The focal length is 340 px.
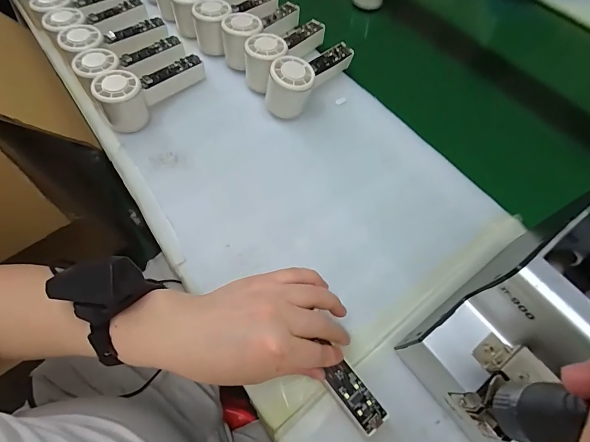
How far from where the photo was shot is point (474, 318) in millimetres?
268

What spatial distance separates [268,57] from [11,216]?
0.405 meters

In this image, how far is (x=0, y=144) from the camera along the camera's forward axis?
0.430m

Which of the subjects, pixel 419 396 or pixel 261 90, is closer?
pixel 419 396

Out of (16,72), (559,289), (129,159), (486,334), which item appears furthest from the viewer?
(16,72)

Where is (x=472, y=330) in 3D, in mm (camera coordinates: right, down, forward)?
(137, 84, 265)

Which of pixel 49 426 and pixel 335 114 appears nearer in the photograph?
pixel 49 426

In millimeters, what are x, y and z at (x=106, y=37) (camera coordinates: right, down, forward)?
(-273, -267, 497)

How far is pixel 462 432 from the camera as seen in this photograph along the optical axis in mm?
297

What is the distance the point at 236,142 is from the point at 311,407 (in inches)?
12.62

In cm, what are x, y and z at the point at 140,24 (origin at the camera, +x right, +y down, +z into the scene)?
(-23.9, -30.3, 52.8)

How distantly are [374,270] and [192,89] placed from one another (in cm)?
36.5

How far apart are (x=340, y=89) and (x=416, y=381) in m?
0.388

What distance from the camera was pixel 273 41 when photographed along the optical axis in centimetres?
46.3

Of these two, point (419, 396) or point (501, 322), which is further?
point (419, 396)

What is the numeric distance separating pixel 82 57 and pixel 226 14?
0.204m

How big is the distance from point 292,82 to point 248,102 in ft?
0.308

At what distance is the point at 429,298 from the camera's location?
0.352 meters

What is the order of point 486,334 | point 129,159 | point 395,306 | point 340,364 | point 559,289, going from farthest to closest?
point 129,159, point 395,306, point 340,364, point 486,334, point 559,289

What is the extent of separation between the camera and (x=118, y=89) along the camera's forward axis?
1.402ft

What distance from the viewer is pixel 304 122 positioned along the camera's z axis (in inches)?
18.58

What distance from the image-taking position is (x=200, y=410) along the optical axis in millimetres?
479

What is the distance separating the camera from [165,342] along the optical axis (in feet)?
0.808
